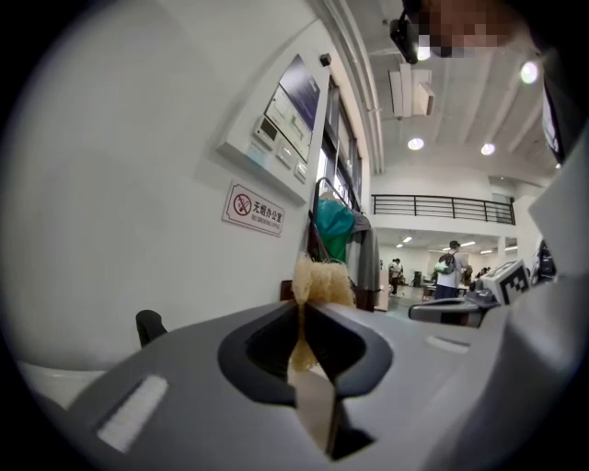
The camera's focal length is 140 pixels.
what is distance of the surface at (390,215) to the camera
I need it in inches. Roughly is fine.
169

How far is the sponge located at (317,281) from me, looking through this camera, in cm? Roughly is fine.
12

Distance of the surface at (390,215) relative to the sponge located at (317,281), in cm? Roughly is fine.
537

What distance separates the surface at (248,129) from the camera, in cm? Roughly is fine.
33

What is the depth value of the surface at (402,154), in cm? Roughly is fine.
408

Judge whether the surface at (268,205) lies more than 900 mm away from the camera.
No.

